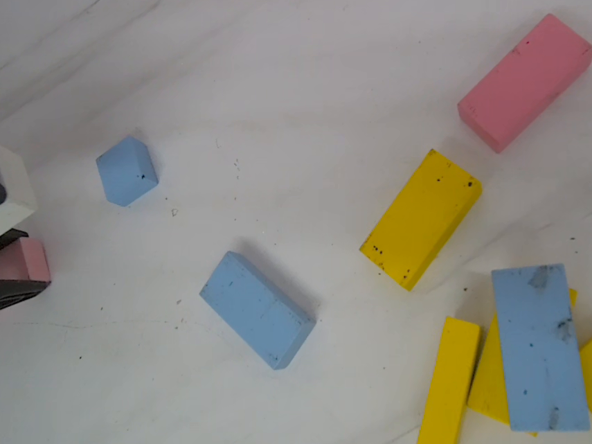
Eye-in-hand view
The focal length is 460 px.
1. Please check if the blue block seen at 249,303's width goes beyond 0.7 in.
yes
2. what depth is the blue block seen at 249,303 at
Report lengths in inches. Leave out the unit.
9.7
3. From the camera, how far is the dusky pink block seen at 512,95? Report lengths in inches. Leave out the unit.
8.9
4. Report the point-to-point distance between the blue square seen at 124,165 and the dusky pink block seen at 512,95. Report lengths in inches. Leave out the unit.
9.1
5. Range to the blue square seen at 124,165? Report lengths in inches. Leave out the unit.
11.5
6. how big is the blue block seen at 249,303 lengthwise
Report lengths in inches. Leave out the unit.
2.5
